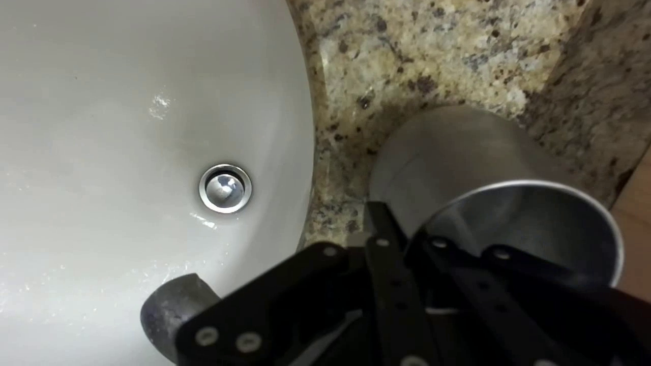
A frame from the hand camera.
please estimate depth for pixel (x=390, y=340)
Use inches. No need to be exact.
Answer: 3
What's the z-distance of pixel (x=478, y=279) from the camera? Use inches. No need to be exact.
Answer: 4
Which has more distance from the camera: pixel (x=434, y=86) or pixel (x=52, y=69)?
Answer: pixel (x=52, y=69)
Estimate how far from the lens pixel (x=557, y=260) is. Use inches. No need to be exact.
Answer: 7
Which is the closer of the two, pixel (x=211, y=23) or pixel (x=513, y=75)?
Answer: pixel (x=513, y=75)
Say how far pixel (x=390, y=340) is from pixel (x=513, y=75). Use inches. No need to be exact.
Answer: 8
Q: distance between pixel (x=211, y=23) and pixel (x=478, y=279)? Use inches. No need to be exact.
Answer: 11
Length of the straight line joining pixel (x=434, y=86) and pixel (x=52, y=69)? Use inches. No need to be exact.
Answer: 11
